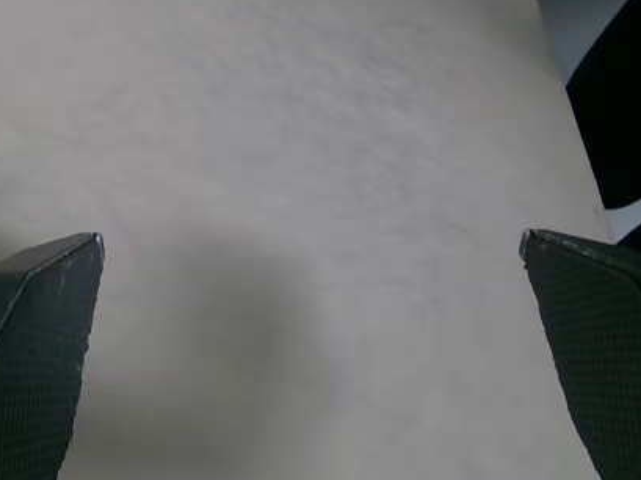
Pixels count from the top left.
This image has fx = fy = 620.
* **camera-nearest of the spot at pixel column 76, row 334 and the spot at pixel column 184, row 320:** the spot at pixel column 76, row 334
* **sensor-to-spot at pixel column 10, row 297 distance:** 0.07 metres
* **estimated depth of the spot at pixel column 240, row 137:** 0.18 metres
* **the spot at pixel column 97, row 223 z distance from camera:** 0.13 metres
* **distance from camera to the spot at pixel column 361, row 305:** 0.16 metres
